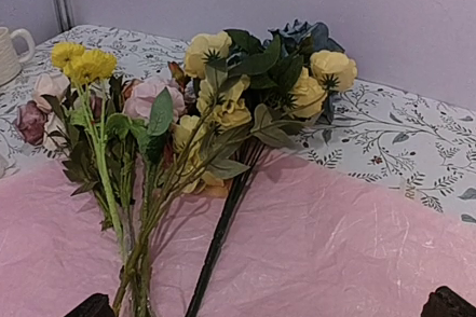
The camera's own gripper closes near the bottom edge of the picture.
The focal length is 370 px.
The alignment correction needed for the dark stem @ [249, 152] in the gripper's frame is 1.6 centimetres to the left and 9.7 centimetres down.
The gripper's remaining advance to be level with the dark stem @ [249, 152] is 27.1 centimetres.
